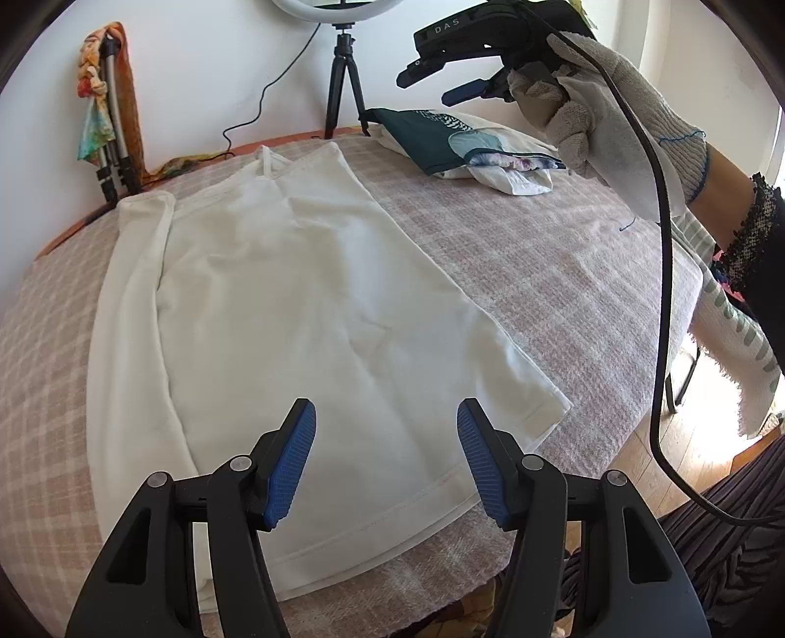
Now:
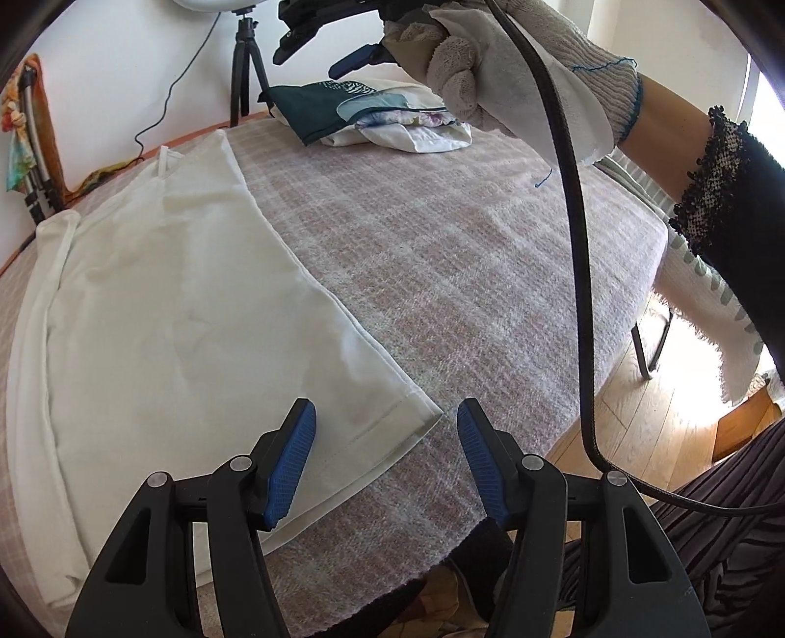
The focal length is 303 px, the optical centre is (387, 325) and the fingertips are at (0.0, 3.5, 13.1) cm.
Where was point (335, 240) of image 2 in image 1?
[473, 269]
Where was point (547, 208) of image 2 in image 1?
[615, 256]
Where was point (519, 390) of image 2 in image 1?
[609, 396]
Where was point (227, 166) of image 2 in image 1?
[350, 180]
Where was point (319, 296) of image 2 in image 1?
[483, 316]
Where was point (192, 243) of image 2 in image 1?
[345, 251]
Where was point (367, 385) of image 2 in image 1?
[527, 384]
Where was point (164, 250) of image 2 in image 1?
[306, 251]
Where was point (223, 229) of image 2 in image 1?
[374, 243]
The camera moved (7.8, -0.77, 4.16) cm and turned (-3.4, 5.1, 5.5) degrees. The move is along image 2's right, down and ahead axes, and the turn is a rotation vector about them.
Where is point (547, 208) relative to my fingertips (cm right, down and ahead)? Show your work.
Same point in image 1: (615, 256)
Lens distortion: too large to triangulate
Depth ≈ 25.8 cm
Right of the camera ≈ 16.2 cm
Down from the camera ≈ -11.8 cm
From the fingertips = (right, down, depth) − fingertips = (16.2, -11.8, 25.8) − (0.0, 3.5, 13.1) = (16.2, -15.3, 12.7) cm
If I closed now, would that point be between the fingertips? no
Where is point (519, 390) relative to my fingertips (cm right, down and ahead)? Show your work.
Same point in image 1: (609, 396)
Lens distortion: too large to triangulate
Depth ≈ 14.1 cm
Right of the camera ≈ 6.8 cm
Down from the camera ≈ 3.3 cm
From the fingertips = (right, down, depth) − fingertips = (6.8, 3.3, 14.1) − (0.0, 3.5, 13.1) = (6.8, -0.2, 1.0) cm
If I closed now, would that point be between the fingertips? no
